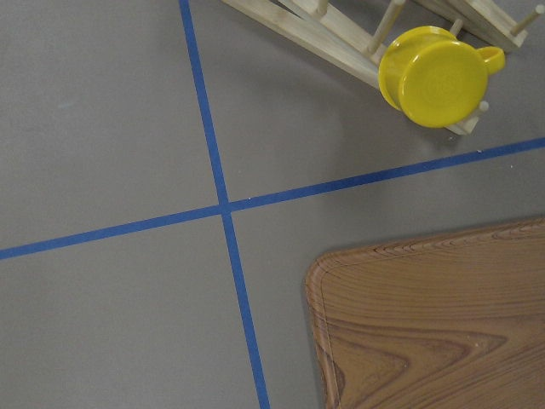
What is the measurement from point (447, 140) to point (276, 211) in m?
0.188

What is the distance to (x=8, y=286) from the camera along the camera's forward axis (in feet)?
1.336

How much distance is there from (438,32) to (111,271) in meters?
0.379

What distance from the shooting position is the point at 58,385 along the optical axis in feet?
1.319

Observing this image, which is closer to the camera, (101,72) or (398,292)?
(398,292)

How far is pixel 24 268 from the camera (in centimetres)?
40.7

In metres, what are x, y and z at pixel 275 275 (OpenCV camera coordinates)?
(0.003, 0.070, 0.400)

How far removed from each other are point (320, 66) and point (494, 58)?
0.162 meters

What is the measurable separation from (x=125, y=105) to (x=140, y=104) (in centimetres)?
1.5

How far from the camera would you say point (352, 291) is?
1.253ft

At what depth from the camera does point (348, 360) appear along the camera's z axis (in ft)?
1.246

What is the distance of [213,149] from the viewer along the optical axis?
0.406m

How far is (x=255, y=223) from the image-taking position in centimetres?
40.2

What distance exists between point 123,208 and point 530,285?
1.343 feet

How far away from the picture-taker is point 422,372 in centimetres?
37.8

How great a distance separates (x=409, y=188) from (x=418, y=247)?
0.060 meters

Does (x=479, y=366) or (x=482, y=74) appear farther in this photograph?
(x=479, y=366)

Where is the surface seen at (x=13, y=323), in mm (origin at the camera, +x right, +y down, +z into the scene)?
(-267, 121, 406)

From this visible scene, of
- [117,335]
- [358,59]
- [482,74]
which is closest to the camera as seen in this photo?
[482,74]

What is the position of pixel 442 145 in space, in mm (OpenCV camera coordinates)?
(172, -62, 401)

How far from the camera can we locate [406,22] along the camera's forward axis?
407mm

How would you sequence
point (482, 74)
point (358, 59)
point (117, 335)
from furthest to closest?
point (117, 335), point (358, 59), point (482, 74)
